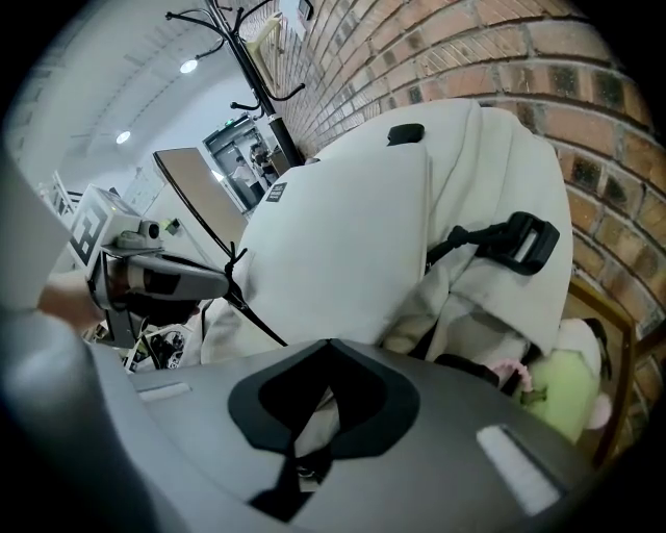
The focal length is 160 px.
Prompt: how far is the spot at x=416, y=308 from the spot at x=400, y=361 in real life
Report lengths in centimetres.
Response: roughly 3.2 centimetres

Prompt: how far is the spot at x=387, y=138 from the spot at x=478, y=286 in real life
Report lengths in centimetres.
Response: roughly 13.7 centimetres

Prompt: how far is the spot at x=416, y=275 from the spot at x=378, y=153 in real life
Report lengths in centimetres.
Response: roughly 9.9 centimetres

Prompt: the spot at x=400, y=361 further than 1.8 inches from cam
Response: yes

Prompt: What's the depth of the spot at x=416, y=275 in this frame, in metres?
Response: roughly 0.069 metres

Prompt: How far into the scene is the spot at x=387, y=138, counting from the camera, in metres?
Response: roughly 0.115 metres

